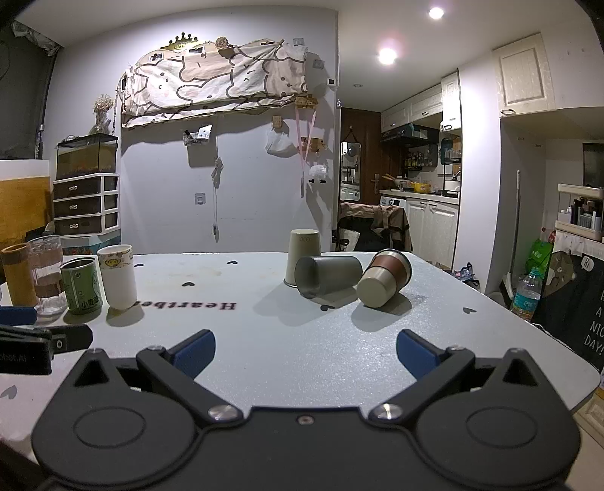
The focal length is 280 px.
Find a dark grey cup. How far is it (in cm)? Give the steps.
Position in the image: (327, 276)
Opposite edges: (327, 255), (329, 293)
Span in the image = √((329 − 327)² + (293 − 255)²) = 38 px
Real span ≈ 6.6 cm
Distance from the camera = focal length × real span / span in the image = 280 × 6.6 / 38 = 48.6 cm
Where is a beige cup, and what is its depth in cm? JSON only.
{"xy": [303, 254], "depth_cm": 52.3}
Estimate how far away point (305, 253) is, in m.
0.523
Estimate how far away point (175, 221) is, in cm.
128.2
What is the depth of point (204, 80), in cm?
108.1
